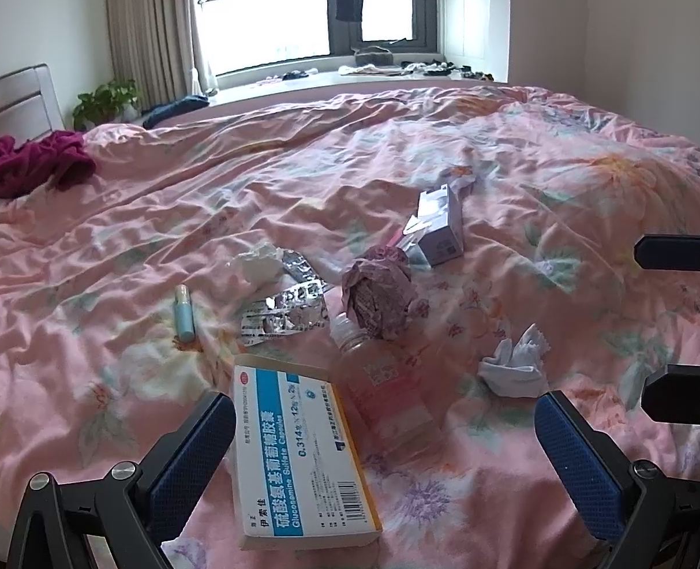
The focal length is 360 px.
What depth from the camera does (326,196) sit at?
1.505 feet

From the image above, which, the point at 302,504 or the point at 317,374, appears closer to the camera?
the point at 302,504

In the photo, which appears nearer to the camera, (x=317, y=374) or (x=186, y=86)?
(x=317, y=374)

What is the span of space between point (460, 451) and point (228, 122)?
35.09 inches

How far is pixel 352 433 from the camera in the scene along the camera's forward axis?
0.238 metres

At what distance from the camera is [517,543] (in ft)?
0.494

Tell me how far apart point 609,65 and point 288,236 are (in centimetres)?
189.8

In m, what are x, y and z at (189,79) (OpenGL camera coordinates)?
(-0.969, 1.193, -1.680)

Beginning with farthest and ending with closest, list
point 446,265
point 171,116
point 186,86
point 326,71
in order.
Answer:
point 326,71, point 186,86, point 171,116, point 446,265

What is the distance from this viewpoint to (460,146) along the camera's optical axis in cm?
53.1

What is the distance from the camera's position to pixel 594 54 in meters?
1.252

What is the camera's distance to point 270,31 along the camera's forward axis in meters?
1.876

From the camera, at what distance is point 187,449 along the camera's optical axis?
0.267ft

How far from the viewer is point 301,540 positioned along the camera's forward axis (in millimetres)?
147

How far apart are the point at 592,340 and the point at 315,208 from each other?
0.351 m

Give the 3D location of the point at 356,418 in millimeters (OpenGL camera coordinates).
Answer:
(4, -96, -244)

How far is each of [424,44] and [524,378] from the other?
255.7 cm

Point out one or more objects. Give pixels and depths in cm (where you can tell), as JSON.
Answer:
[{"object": "pink floral duvet", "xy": [583, 165], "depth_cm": 40.2}, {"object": "white tissue wad", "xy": [517, 362], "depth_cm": 25.7}, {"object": "crumpled purple paper ball", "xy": [378, 298], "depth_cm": 25.0}, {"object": "small blue tube", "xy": [185, 313], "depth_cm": 32.1}, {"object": "clear pink-labelled bottle", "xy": [387, 385]}, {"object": "purple box", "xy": [442, 226], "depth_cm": 31.8}]
